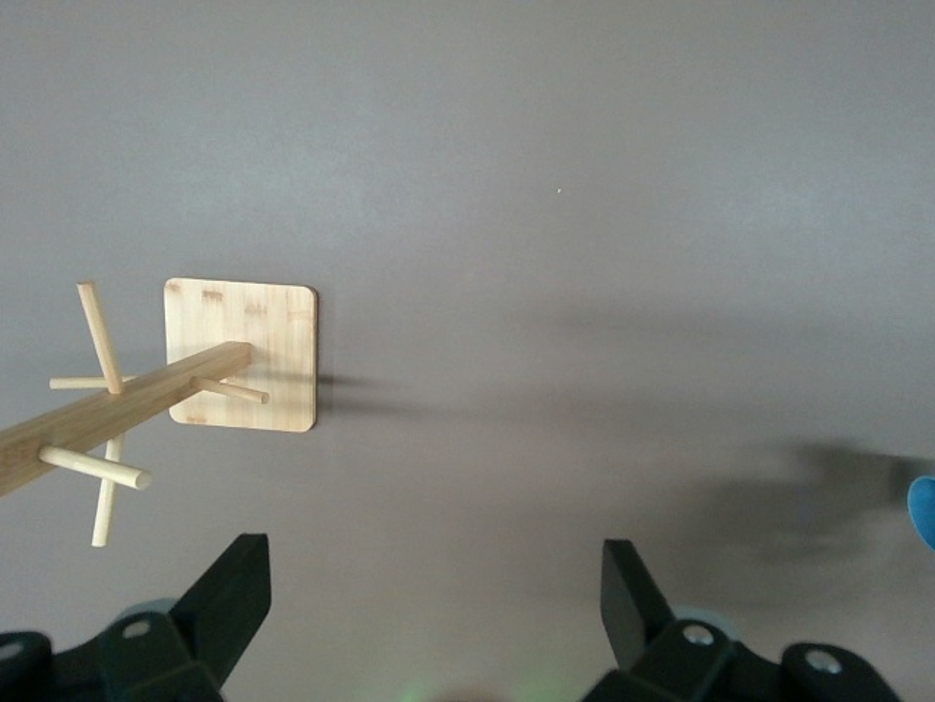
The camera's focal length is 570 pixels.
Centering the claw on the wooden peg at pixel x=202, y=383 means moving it 8.5 inches left and 0.5 inches up.
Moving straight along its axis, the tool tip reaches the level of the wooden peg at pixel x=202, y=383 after 12.3 inches.
